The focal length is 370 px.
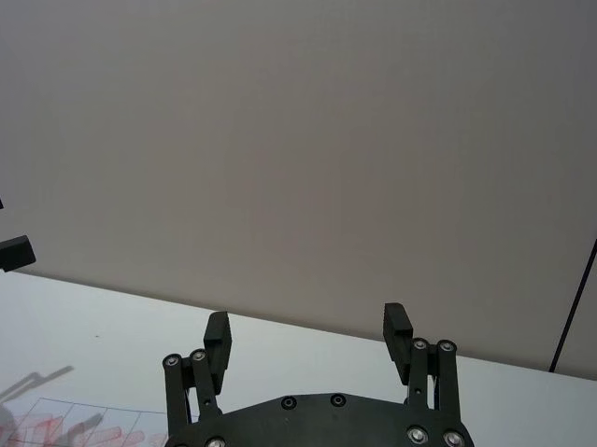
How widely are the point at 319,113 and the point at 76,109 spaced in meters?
0.269

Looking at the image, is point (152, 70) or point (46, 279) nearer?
point (152, 70)

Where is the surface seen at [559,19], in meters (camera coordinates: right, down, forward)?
(0.204, -0.161, 0.285)

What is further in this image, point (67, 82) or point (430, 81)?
point (67, 82)

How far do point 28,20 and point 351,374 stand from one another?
0.482 metres

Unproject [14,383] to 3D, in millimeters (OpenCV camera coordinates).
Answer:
(-259, 146, 332)

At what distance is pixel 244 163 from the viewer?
0.372m

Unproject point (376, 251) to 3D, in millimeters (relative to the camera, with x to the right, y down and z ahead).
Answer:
(80, 29, 378)

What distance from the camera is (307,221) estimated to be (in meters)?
0.378

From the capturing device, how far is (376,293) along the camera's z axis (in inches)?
15.68

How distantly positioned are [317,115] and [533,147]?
0.645 ft

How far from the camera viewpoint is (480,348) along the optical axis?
41.6cm

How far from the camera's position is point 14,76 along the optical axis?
15.56 inches

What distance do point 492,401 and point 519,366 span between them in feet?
0.349

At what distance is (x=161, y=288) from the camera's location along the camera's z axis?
0.454 metres

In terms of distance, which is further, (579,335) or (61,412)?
(579,335)

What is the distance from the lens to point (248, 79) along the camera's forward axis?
1.125ft

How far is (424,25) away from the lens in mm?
300

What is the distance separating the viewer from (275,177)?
1.211 feet

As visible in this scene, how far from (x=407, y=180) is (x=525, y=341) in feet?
0.778

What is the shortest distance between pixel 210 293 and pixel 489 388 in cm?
31.4
